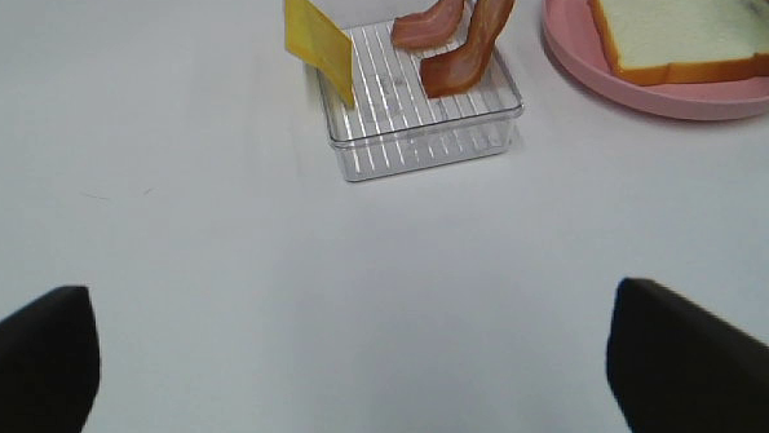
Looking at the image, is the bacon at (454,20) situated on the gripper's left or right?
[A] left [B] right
[B]
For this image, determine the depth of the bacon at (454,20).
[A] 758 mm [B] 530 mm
[B]
